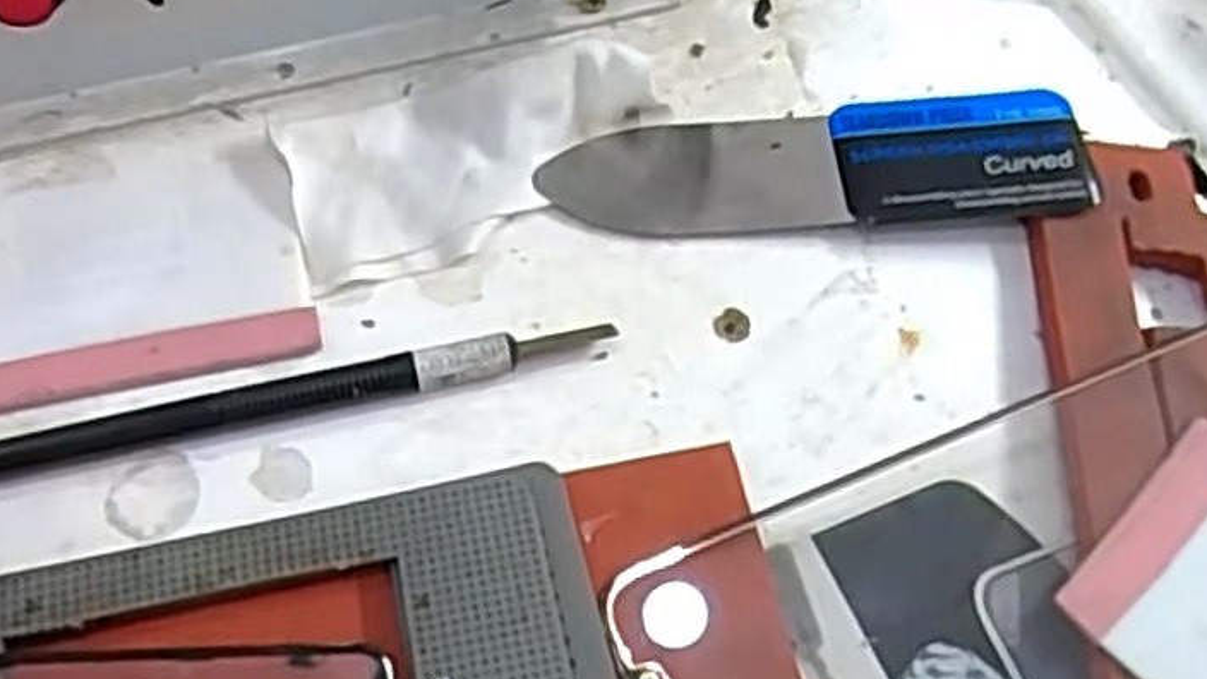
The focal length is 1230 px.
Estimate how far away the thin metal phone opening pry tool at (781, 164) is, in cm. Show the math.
Edges: (534, 189), (1086, 149)
True size across the view ≈ 12.3 cm
Size in pixels = sqrt((1086 - 534)^2 + (189 - 149)^2) = 553 px
Distance from the camera = focal length * true size / size in pixels = 1230 * 12.3 / 553 = 27.4 cm
